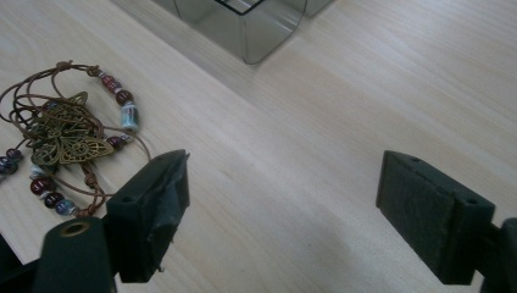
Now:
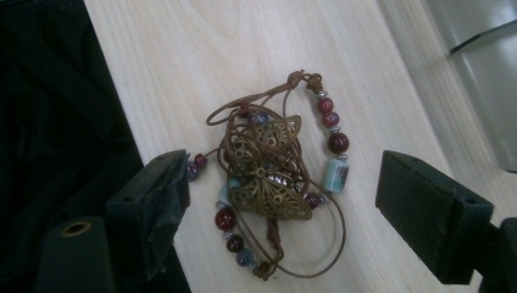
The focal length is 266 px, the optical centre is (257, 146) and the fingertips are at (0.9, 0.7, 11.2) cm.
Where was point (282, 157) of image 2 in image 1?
[75, 119]
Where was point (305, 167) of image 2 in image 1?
[97, 119]
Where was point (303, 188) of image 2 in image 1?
[99, 133]
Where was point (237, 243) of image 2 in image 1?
[54, 197]
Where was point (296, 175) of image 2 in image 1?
[90, 126]
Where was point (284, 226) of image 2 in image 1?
[96, 168]
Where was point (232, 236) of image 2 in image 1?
[47, 194]
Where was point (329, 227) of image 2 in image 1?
[141, 157]
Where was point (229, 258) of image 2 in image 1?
[51, 212]
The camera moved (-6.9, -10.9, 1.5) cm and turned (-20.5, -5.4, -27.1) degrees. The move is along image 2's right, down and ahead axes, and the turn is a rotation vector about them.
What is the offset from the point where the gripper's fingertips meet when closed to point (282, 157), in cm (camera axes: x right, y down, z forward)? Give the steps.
Match in image 1: (75, 119)
Lens distortion: small
Corrected for the turn = (75, 119) rotated by (20.5, 5.4, 27.1) degrees = (141, -65)
Shift in y = -65 - 157 = -222 px
Pixels from centre = -65 - 146 = -211 px
Depth = (focal length × move down - pixels from centre × move ahead) / shift = (266 × (-10.9) - (-211) × 1.5) / (-222) = (-2899.4 - (-316.5)) / (-222) = -2582.9 / (-222) = 11.6 cm
Right of the camera = (x - centre x) × depth / focal length = (282 - 257) × 11.6 / 266 = 1.1 cm
Down from the camera = (y - centre y) × depth / focal length = (157 - 146) × 11.6 / 266 = 0.5 cm
Offset = (right, down, depth) - fingertips = (1.1, 0.5, 11.6) - (0.9, 0.7, 11.2) = (0.2, -0.2, 0.4) cm
Between the fingers? yes
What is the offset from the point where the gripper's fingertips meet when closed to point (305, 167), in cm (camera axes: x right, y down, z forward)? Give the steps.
Match in image 1: (97, 119)
Lens distortion: small
Corrected for the turn = (97, 119) rotated by (20.5, 5.4, 27.1) degrees = (163, -54)
Shift in y = -54 - 167 = -221 px
Pixels from centre = -54 - 146 = -200 px
Depth = (focal length × move down - pixels from centre × move ahead) / shift = (266 × (-10.9) - (-200) × 1.5) / (-221) = (-2899.4 - (-300)) / (-221) = -2599.4 / (-221) = 11.8 cm
Right of the camera = (x - centre x) × depth / focal length = (305 - 257) × 11.8 / 266 = 2.1 cm
Down from the camera = (y - centre y) × depth / focal length = (167 - 146) × 11.8 / 266 = 0.9 cm
Offset = (right, down, depth) - fingertips = (2.1, 0.9, 11.8) - (0.9, 0.7, 11.2) = (1.2, 0.2, 0.6) cm
Between the fingers? yes
